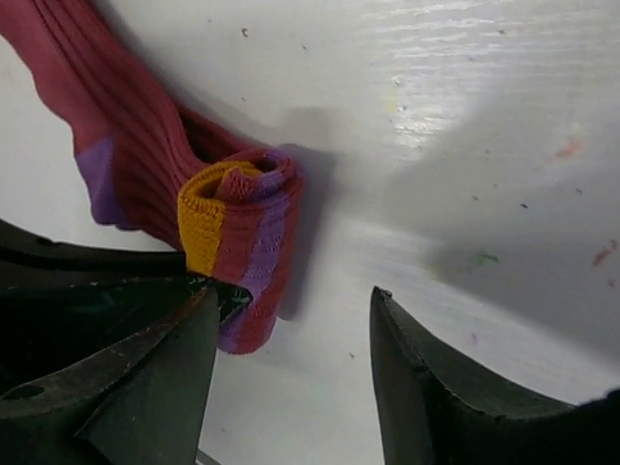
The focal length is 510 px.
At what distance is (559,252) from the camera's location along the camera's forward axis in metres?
0.127

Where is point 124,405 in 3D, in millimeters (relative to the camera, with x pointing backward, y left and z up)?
(-77, 29, -27)

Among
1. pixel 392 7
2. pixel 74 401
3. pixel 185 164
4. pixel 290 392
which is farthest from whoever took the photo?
pixel 290 392

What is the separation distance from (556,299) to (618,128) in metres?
0.048

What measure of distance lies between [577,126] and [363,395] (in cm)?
13.7

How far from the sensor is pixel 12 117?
323mm

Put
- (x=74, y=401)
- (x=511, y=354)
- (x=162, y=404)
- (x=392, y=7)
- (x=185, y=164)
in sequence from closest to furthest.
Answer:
(x=74, y=401)
(x=162, y=404)
(x=392, y=7)
(x=511, y=354)
(x=185, y=164)

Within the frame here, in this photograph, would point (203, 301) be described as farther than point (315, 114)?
No

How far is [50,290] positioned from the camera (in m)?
0.173

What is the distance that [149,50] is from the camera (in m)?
0.200

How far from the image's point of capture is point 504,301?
144 mm

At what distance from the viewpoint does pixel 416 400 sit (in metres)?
0.079

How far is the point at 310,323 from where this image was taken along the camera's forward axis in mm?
209

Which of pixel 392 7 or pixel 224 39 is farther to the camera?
pixel 224 39

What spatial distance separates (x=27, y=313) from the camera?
18.0 centimetres

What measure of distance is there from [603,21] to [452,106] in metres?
0.038

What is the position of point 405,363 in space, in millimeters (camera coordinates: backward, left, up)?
(-91, -17, -24)

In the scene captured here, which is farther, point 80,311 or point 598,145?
point 80,311

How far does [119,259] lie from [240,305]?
5.0 centimetres

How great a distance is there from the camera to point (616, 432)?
0.033m

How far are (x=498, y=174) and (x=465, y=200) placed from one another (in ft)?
0.041

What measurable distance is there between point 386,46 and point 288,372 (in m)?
0.158

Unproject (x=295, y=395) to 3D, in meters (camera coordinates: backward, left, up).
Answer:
(-0.243, 0.007, -0.079)
